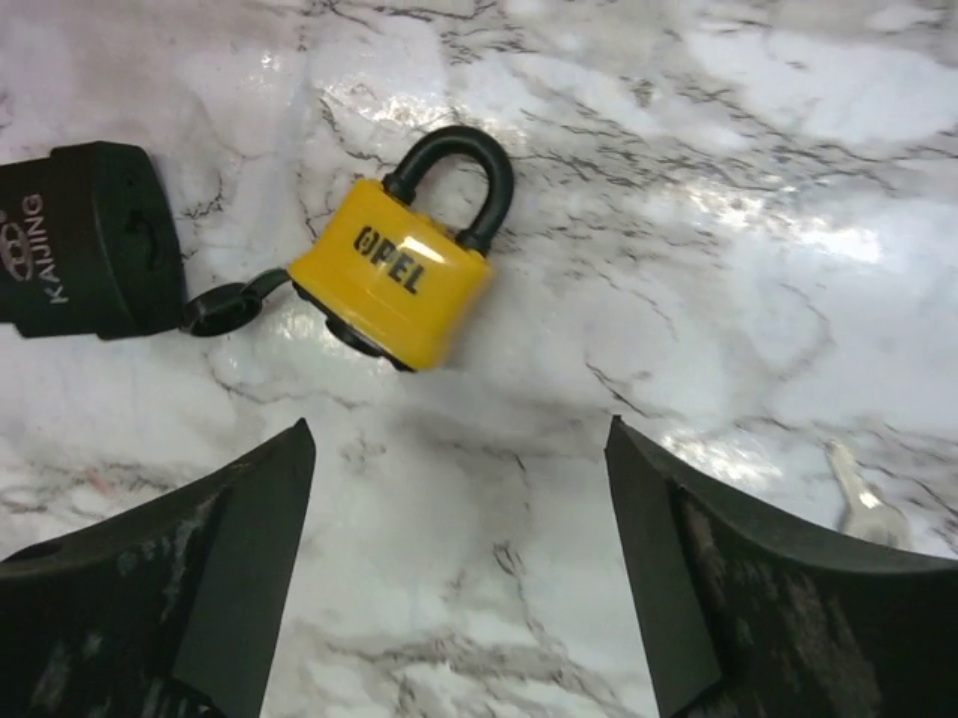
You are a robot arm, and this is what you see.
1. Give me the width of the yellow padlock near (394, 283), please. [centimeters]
4.4 centimeters.
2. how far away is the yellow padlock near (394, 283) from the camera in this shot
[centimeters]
15.5 centimeters.
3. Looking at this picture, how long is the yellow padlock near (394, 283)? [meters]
0.068 meters.
